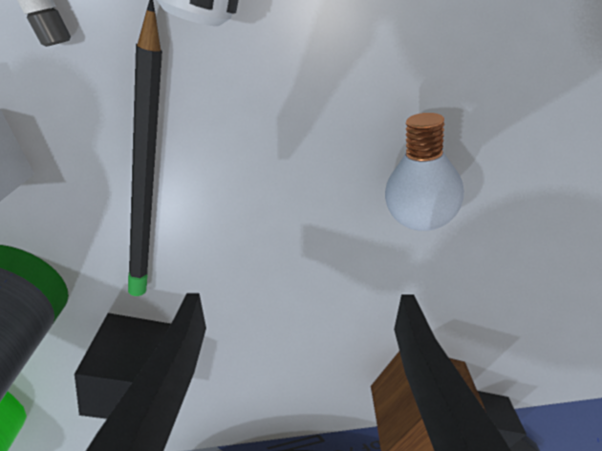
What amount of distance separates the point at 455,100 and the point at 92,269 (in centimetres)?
19.4

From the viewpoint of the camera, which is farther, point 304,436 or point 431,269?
point 304,436

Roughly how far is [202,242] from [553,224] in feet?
0.572

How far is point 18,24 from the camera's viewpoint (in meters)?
0.135

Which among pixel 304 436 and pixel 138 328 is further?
pixel 304 436

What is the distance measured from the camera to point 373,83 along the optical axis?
147mm

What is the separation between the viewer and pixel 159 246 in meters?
0.192

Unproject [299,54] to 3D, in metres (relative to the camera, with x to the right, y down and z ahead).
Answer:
(-0.001, -0.064, 0.141)

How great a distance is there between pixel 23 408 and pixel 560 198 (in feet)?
1.211

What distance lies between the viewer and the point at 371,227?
0.186 m

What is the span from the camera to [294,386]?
262 mm

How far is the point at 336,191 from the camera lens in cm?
17.4

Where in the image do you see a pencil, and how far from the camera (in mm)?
(143, 148), 152 mm

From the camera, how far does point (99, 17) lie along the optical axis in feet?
0.438

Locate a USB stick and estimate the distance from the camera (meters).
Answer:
[526, 447], 0.294 meters

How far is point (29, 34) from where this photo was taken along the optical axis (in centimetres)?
13.7

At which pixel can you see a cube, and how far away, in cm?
[115,361], 19.7 cm

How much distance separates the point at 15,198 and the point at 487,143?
8.42 inches

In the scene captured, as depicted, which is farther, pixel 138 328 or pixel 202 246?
pixel 138 328

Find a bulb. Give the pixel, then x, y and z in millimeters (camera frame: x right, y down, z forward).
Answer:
(424,178), at (46, -18, 142)

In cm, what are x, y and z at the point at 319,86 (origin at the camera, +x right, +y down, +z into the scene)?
(0.7, -5.4, 14.7)
